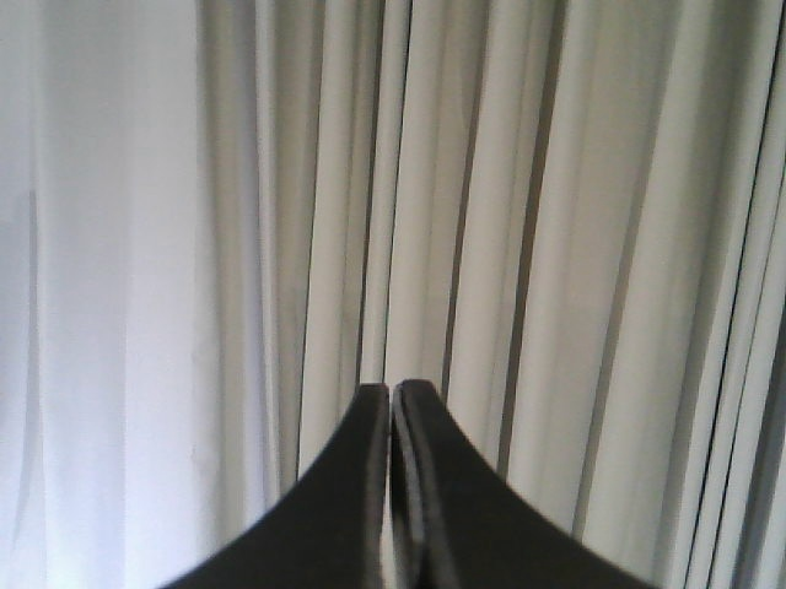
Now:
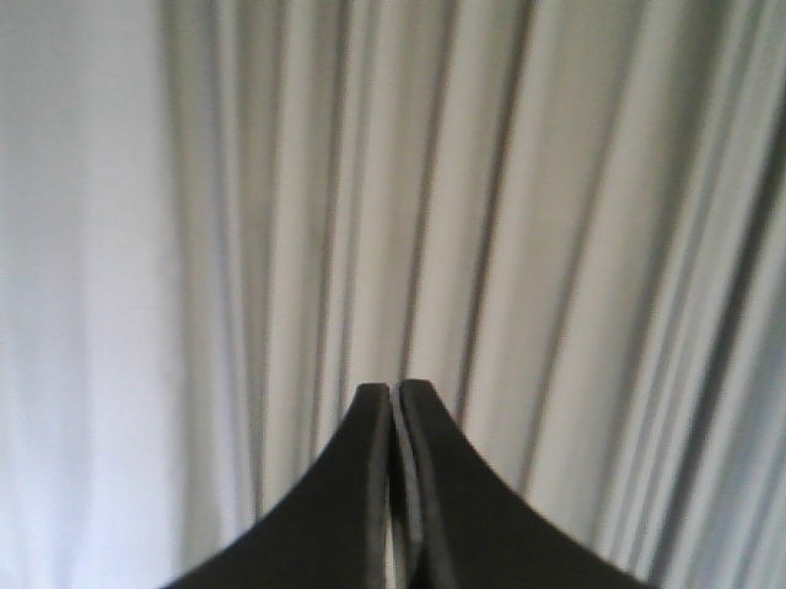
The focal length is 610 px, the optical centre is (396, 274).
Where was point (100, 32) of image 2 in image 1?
[153, 135]
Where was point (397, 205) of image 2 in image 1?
[427, 292]
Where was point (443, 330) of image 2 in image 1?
[475, 418]
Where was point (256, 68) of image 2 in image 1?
[294, 165]
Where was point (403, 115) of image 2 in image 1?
[433, 207]
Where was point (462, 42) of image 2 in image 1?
[489, 140]
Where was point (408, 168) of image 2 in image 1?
[438, 257]
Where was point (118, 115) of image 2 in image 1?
[165, 210]
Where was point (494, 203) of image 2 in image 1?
[523, 290]
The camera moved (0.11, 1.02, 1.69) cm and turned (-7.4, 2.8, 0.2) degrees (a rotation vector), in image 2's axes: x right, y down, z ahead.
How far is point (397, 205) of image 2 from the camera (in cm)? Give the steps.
Same point in image 1: (427, 292)
Lens distortion: small
With the camera's turn undone = (427, 292) rotated by (7.4, -2.8, -0.2) degrees = (397, 213)
Parallax in y = 213 - 205 = 8 px, too small to triangulate
Depth by eye: about 93.5 cm
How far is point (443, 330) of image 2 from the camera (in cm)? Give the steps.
Same point in image 1: (475, 418)
Lens distortion: small
With the camera's turn undone = (475, 418) rotated by (7.4, -2.8, -0.2) degrees = (444, 336)
Parallax in y = 336 - 330 = 6 px, too small to triangulate
Depth by eye: about 101.7 cm
